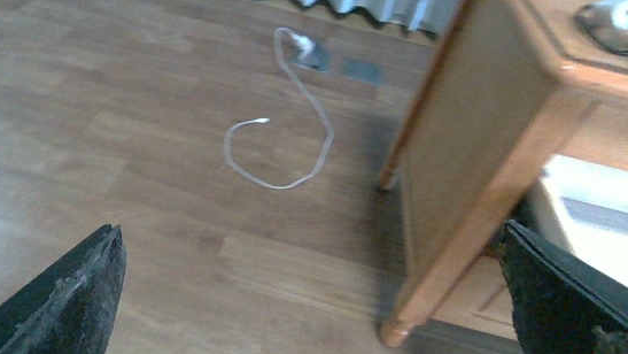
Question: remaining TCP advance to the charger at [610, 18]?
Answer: 318 millimeters

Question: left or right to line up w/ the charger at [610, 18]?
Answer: right

